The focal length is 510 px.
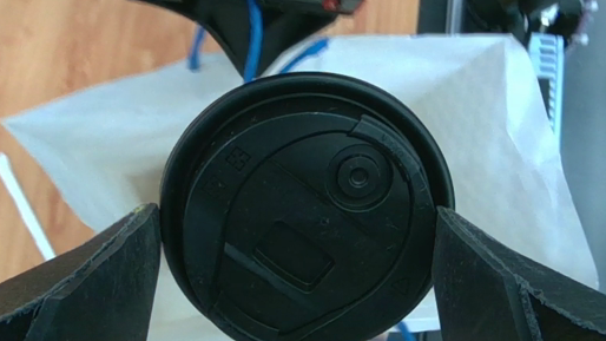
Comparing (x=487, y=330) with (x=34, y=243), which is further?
(x=34, y=243)

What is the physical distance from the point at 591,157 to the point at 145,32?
0.514 metres

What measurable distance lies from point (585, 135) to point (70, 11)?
59.2 centimetres

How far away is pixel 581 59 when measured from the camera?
1.879 ft

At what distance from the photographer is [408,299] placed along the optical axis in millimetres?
148

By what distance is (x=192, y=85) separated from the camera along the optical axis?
0.287 m

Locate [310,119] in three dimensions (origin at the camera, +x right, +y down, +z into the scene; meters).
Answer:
(0.002, -0.014, 0.135)

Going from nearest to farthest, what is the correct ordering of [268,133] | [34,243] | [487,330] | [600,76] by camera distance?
[487,330] < [268,133] < [34,243] < [600,76]

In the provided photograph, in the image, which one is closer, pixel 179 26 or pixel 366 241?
pixel 366 241

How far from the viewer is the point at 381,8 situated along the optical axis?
576 millimetres

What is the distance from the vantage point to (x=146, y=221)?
0.419ft

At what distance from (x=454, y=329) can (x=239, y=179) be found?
2.58 inches

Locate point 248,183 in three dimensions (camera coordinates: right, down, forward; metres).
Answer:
(-0.015, 0.003, 0.138)

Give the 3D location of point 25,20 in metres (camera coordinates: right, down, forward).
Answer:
(-0.312, -0.168, 0.561)

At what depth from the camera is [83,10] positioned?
1.853ft

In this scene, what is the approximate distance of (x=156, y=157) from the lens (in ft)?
0.942

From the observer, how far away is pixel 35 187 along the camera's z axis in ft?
1.772

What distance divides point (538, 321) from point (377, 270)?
68mm

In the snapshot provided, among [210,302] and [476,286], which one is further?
[210,302]

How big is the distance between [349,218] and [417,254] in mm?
22

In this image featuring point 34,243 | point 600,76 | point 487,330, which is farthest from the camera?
point 600,76

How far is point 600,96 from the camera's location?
1.863 feet
